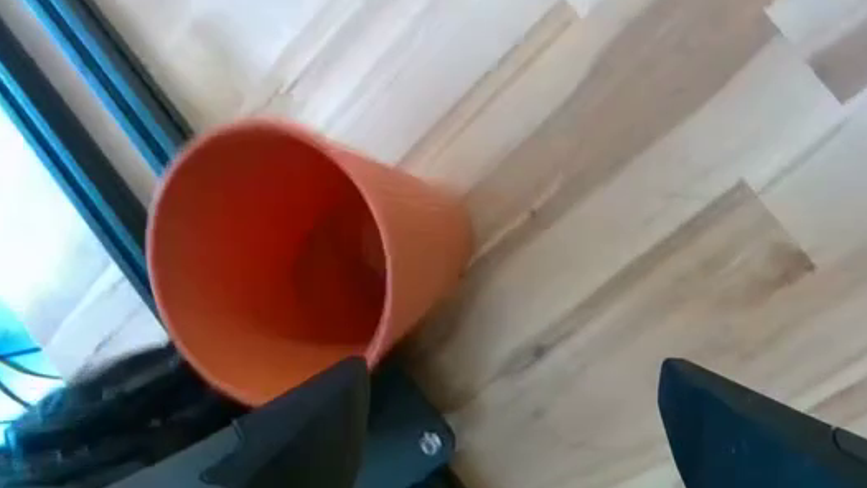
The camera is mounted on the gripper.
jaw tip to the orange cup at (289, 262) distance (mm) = 148
